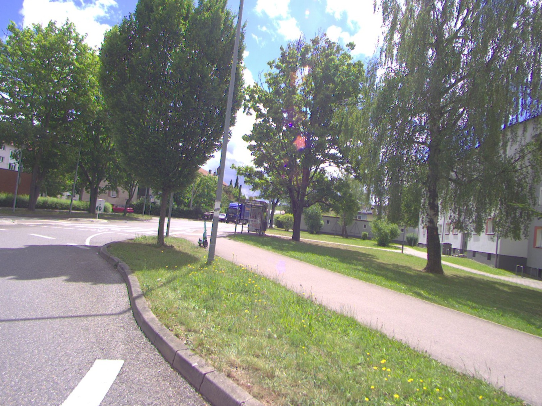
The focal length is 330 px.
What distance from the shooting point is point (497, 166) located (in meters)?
12.4

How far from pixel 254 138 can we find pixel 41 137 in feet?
55.8

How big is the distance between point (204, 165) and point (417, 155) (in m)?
9.14

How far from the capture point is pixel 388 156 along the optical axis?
14.9 m

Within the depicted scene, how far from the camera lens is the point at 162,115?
10328 mm

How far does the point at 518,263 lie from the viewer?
2386cm

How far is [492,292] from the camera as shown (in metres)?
11.7

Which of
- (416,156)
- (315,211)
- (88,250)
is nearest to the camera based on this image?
(88,250)

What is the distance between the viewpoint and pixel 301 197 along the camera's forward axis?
26711 millimetres

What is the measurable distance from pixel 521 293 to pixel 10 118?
3441cm

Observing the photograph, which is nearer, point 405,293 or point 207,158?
point 405,293

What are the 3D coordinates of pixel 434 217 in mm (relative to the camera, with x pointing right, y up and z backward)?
(7941, -658, -16068)

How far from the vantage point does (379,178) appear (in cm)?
1651

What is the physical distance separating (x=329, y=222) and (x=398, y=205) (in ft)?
139

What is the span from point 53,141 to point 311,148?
67.6 feet

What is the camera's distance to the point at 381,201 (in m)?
16.7

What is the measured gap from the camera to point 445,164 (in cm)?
1332

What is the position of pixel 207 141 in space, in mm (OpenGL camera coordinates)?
(-2271, 2147, -12169)

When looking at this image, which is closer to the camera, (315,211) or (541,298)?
(541,298)

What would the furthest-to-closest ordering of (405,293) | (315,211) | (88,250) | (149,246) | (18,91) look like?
(315,211) > (18,91) > (149,246) > (88,250) > (405,293)

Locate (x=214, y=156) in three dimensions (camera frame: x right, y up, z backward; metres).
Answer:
(-2.09, 1.65, -12.54)

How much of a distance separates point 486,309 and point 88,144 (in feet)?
105
